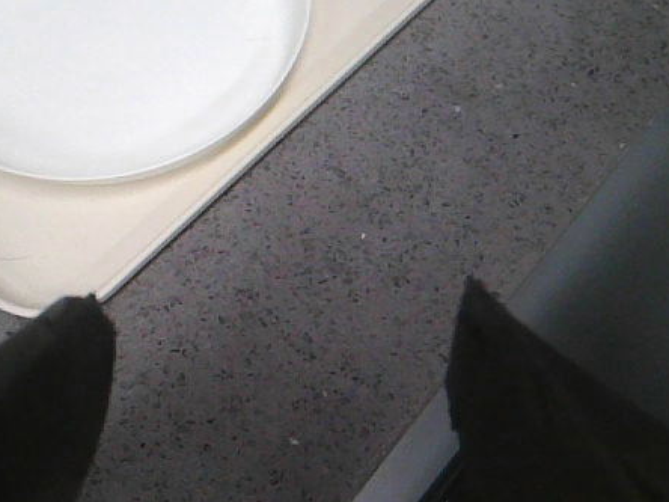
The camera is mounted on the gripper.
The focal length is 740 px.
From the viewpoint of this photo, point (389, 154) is 0.315 metres away.
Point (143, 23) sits 0.330 metres from the camera.
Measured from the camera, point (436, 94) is 0.328 metres away.
